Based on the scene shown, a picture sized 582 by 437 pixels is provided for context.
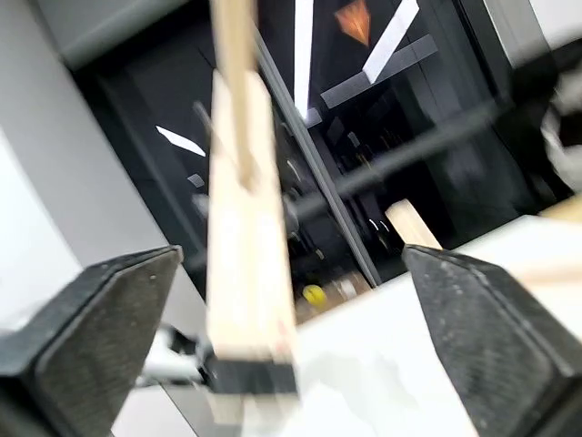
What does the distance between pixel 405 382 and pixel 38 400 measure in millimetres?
437

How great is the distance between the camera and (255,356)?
0.117 meters

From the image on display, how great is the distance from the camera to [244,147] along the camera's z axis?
14.5 centimetres

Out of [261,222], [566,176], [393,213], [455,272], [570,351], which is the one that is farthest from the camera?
[566,176]

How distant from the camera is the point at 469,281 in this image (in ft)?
0.214

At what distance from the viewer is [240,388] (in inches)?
4.49

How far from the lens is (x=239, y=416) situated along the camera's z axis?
0.391 feet

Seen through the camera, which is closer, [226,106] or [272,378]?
[272,378]

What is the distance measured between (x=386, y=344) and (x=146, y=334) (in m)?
0.480

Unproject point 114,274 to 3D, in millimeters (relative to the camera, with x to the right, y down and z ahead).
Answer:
(-42, 9, 66)

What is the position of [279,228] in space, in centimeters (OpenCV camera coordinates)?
(-0.6, -0.3, 14.9)

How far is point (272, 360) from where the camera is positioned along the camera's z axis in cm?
11.6

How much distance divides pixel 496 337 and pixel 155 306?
0.285ft

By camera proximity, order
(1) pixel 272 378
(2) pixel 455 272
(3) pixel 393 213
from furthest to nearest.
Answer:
1. (3) pixel 393 213
2. (1) pixel 272 378
3. (2) pixel 455 272

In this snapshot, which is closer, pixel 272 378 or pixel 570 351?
pixel 570 351

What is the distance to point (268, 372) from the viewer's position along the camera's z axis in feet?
0.379

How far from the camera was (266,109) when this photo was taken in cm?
19.8

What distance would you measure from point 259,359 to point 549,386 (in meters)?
0.095

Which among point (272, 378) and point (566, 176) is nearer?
point (272, 378)

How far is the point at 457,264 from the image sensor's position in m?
0.070

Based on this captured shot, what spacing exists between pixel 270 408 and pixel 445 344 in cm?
7.7

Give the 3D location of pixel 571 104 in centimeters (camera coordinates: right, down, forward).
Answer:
(83.0, -38.6, 79.8)

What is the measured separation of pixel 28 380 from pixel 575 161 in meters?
1.174
